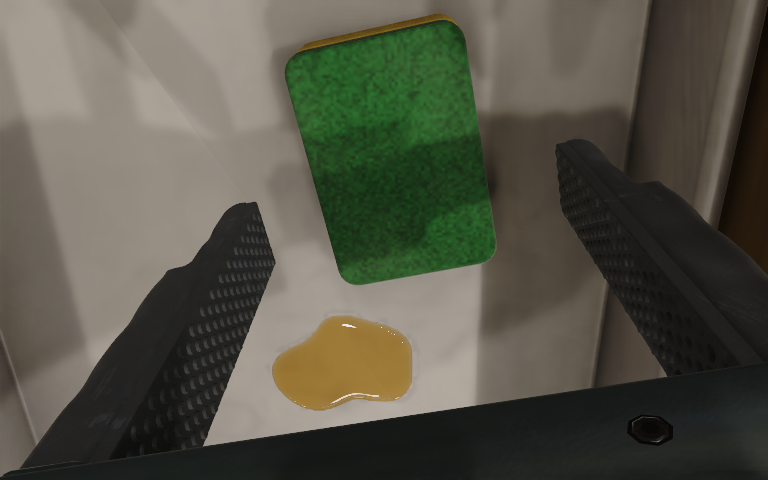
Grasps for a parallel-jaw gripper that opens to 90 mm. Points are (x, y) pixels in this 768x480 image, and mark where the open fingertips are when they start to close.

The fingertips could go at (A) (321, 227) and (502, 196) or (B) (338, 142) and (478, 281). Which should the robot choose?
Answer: A

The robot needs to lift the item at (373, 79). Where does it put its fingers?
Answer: [[293, 168], [503, 125]]

